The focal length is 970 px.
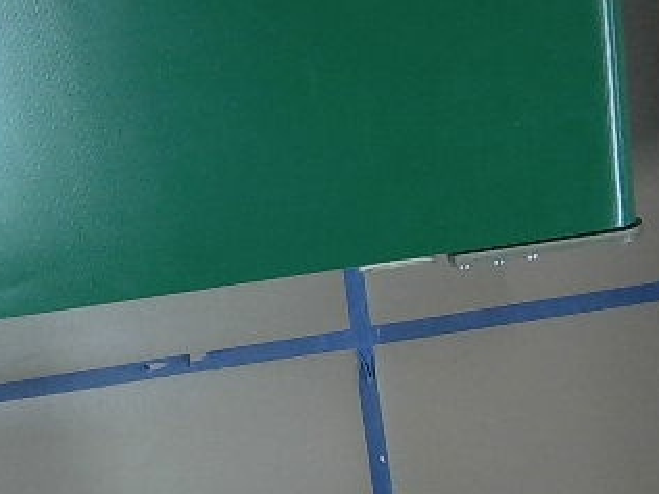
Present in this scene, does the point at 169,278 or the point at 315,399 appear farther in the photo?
the point at 315,399

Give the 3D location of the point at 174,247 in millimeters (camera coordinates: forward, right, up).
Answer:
(395, -64, 0)

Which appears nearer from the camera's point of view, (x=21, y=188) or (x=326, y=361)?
(x=21, y=188)

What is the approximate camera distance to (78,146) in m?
0.383

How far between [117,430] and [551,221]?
0.808 ft

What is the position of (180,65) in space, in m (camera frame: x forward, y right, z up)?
(0.376, -0.058, 0.071)

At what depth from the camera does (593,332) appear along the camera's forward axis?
49.1cm

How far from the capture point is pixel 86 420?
1.626 ft

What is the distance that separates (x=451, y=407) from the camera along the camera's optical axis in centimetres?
50.0

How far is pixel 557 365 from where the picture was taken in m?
0.495

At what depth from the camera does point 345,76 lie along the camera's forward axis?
379 mm

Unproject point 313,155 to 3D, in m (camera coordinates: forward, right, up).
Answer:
(0.387, -0.006, 0.037)

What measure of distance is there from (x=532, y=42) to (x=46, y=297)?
0.724ft

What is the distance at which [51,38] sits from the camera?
0.373m

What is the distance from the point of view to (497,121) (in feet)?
1.265

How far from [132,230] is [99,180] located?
24 millimetres

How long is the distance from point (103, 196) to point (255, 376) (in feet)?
0.473

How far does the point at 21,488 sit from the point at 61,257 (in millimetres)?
173

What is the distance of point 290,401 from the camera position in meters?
0.496

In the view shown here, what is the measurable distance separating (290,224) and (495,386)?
0.165 meters
